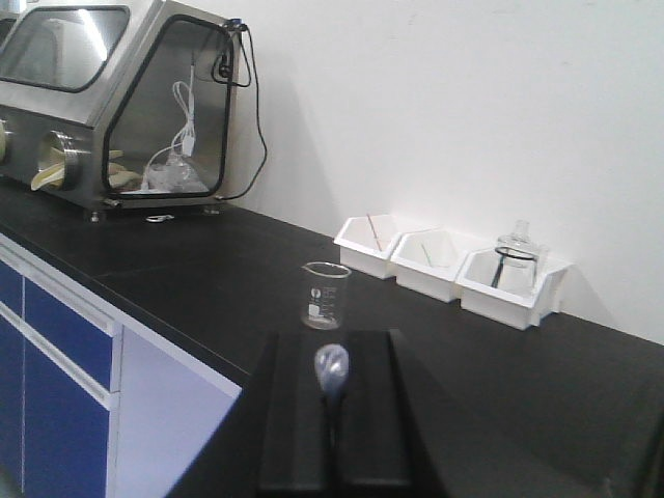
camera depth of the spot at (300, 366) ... 10.2 centimetres
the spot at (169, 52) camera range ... 139.2 centimetres
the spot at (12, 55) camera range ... 153.1 centimetres
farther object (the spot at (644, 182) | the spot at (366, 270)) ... The spot at (366, 270)
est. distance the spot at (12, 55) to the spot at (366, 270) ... 124.7 centimetres
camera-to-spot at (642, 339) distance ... 103.1 centimetres
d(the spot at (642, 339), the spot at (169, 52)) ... 132.1 centimetres
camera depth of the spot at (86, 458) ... 105.5 centimetres
